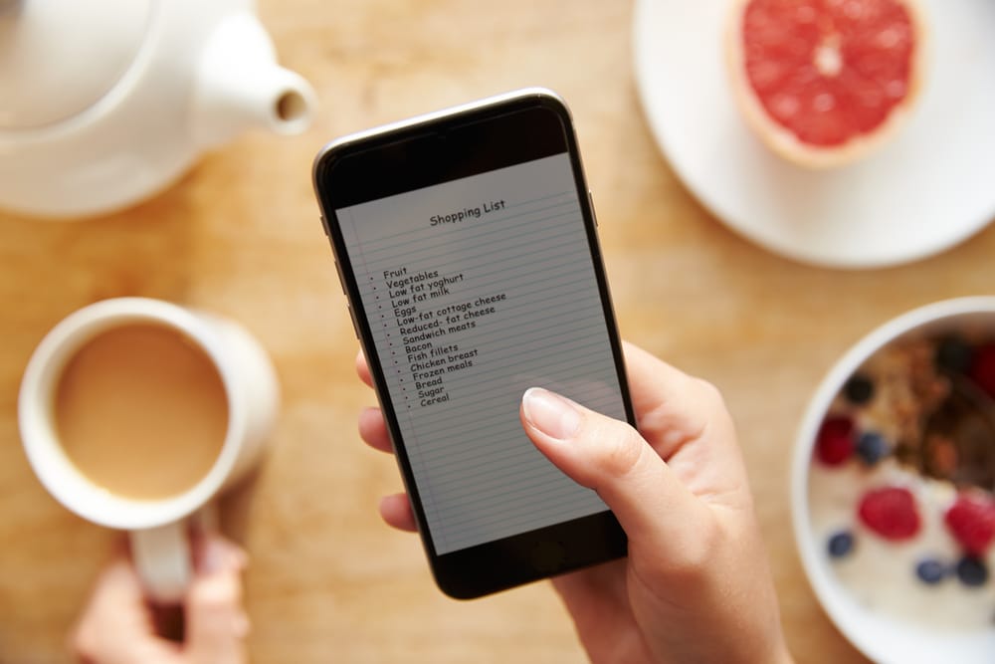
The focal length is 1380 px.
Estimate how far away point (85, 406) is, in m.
0.50
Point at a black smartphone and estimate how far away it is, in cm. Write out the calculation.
Pixel: (481, 324)
Endpoints: (449, 109), (520, 582)
Apparent size = sqrt((520 - 449)^2 + (582 - 109)^2) = 478 px
Real size: about 14.4 cm
Depth = focal length * real size / apparent size = 1380 * 14.4 / 478 = 41.6 cm
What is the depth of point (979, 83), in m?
0.52
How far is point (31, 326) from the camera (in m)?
0.52
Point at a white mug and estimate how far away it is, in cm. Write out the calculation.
Pixel: (173, 510)
Endpoints: (146, 590), (161, 301)
Apparent size = sqrt((161 - 146)^2 + (590 - 301)^2) = 289 px
Real size: about 10.0 cm
Depth = focal length * real size / apparent size = 1380 * 10.0 / 289 = 47.8 cm
